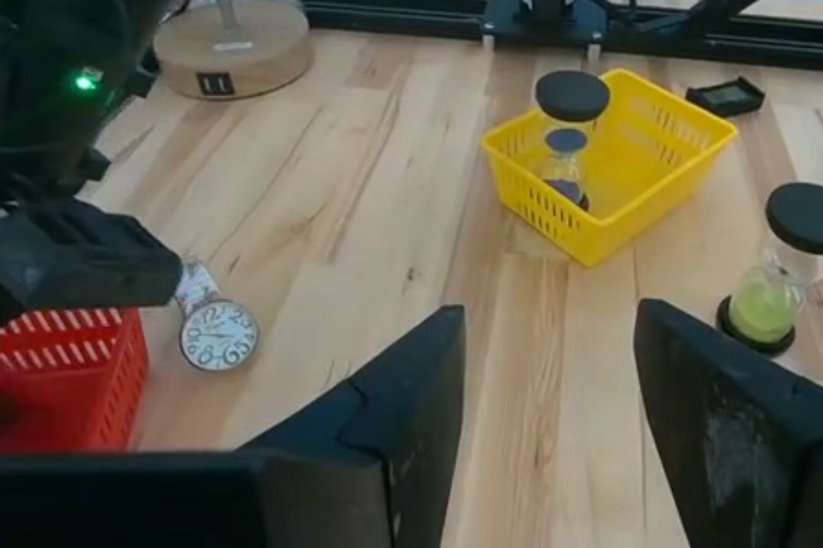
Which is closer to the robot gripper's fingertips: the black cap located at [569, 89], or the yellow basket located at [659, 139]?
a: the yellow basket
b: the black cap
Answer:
b
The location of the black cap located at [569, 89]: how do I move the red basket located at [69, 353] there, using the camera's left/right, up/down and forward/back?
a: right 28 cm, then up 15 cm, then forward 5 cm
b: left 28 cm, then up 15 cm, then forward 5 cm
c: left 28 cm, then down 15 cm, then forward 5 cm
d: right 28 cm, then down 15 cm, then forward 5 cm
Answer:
a
